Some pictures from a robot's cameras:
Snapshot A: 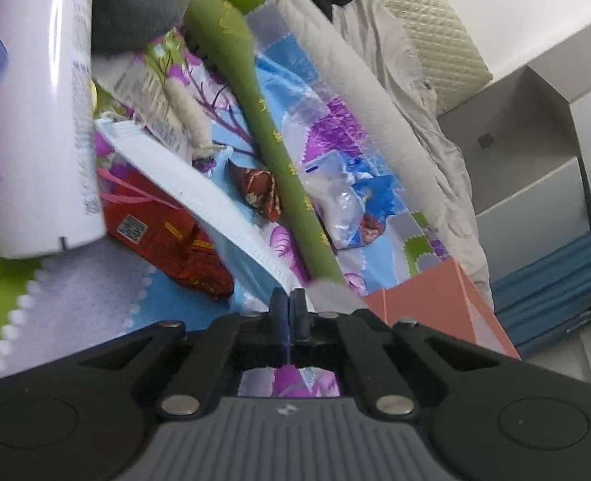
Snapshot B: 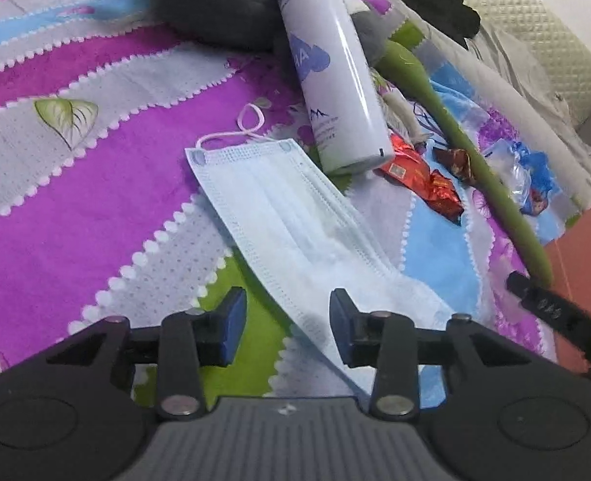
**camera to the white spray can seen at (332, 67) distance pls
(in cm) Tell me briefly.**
Estimated at 27.2 centimetres.

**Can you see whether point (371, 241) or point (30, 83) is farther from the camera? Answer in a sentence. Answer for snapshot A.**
It's point (371, 241).

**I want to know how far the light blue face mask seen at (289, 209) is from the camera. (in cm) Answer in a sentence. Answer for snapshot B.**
The camera is 22.9 centimetres from the light blue face mask seen at (289, 209).

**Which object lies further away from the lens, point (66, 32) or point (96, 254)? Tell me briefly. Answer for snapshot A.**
Point (96, 254), I'd say.

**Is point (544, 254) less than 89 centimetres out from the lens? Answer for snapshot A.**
no

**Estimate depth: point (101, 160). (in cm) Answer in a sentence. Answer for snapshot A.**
It's roughly 20.8 centimetres from the lens.

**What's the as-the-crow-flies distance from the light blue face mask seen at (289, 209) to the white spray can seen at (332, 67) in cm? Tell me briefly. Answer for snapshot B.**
Around 13.3 centimetres, point to point.

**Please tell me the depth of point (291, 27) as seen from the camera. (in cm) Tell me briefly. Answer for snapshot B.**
Roughly 28.8 centimetres from the viewpoint.

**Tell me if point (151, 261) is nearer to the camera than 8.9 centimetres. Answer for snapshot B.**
no

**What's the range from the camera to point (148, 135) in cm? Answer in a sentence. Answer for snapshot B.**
The camera is 21.2 centimetres from point (148, 135).

